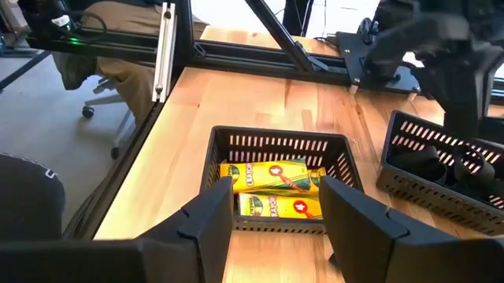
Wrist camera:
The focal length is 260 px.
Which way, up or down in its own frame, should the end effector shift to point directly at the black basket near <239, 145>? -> Down.
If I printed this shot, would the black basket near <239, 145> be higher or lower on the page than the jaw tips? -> Higher.
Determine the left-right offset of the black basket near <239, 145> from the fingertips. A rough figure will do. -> 3 cm left.
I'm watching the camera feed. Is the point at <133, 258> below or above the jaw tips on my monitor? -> Below.
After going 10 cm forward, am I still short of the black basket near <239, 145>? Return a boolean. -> True
